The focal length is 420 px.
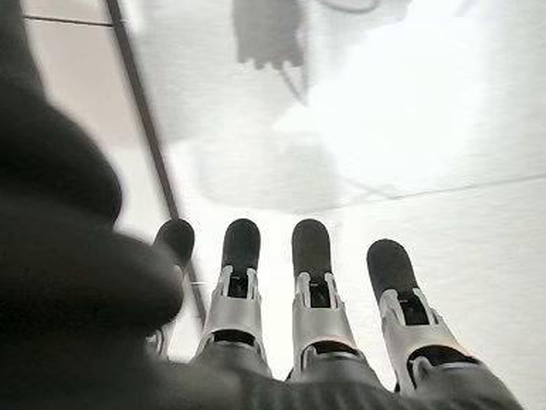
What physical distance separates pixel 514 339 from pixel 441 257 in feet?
0.49

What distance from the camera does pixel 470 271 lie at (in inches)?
22.21

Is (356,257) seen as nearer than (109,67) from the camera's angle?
No

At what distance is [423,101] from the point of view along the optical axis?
0.52 metres

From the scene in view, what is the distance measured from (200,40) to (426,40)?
264 mm

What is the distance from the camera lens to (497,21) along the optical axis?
0.48 m

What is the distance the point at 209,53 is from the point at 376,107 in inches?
8.56

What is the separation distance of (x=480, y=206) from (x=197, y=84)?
38.2cm

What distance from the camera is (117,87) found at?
47.8 centimetres

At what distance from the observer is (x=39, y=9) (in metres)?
0.37

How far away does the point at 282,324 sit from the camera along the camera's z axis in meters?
0.63

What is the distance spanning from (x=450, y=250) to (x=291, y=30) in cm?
33.8

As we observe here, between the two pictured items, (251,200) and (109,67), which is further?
(251,200)

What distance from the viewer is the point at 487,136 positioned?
0.51 metres

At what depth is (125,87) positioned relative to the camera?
0.50m

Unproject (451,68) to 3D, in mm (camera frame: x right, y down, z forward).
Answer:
(197, -151, 500)

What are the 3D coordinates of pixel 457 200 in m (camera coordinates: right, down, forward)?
(0.223, -0.004, 0.540)

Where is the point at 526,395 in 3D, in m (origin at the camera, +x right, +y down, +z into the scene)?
(0.346, 0.262, 0.601)

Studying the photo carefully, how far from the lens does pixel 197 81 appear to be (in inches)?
21.54

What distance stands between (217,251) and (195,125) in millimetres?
183
